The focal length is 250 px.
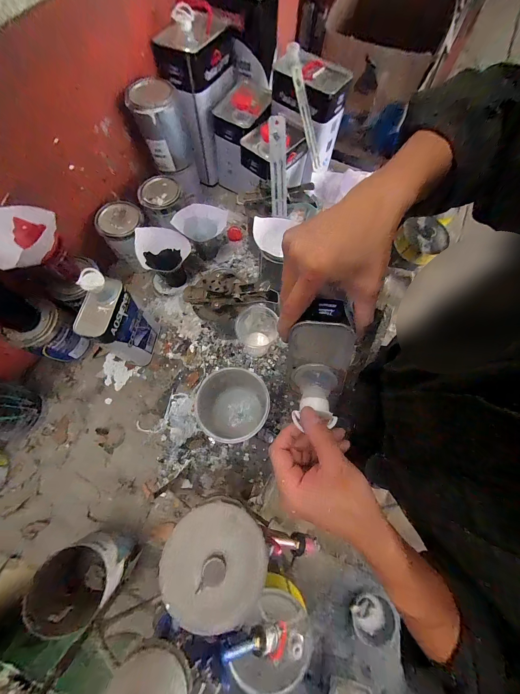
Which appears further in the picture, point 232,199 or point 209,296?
point 232,199

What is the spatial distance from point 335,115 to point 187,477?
882 mm

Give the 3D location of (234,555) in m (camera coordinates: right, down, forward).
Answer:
(-0.024, 0.203, 0.246)

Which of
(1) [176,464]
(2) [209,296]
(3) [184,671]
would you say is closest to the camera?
(3) [184,671]

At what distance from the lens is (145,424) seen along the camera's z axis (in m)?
0.563

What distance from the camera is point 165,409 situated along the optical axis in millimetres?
574

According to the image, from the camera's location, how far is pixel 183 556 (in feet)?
0.792

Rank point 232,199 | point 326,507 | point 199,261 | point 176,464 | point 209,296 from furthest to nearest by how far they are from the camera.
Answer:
point 232,199 > point 199,261 > point 176,464 > point 209,296 > point 326,507

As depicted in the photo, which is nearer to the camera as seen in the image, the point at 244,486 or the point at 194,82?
the point at 244,486

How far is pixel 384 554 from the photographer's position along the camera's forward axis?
213 mm

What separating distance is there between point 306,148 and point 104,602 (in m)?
0.951

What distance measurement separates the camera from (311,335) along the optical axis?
0.241m

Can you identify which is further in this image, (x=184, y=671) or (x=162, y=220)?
(x=162, y=220)

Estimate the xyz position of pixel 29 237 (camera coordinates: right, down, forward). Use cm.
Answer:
(-40.8, -19.4, 44.7)

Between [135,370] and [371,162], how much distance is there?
1.256m

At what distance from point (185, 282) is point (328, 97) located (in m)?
0.527

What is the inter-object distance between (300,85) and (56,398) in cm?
87.7

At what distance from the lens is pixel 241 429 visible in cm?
43.0

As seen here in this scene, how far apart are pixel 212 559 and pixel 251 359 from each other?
40.6cm

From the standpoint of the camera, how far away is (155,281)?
2.192 feet

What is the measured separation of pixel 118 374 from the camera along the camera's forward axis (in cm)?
59.5

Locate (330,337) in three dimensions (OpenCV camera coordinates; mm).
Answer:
(66, -9, 238)

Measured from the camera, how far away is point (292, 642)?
77.5 cm
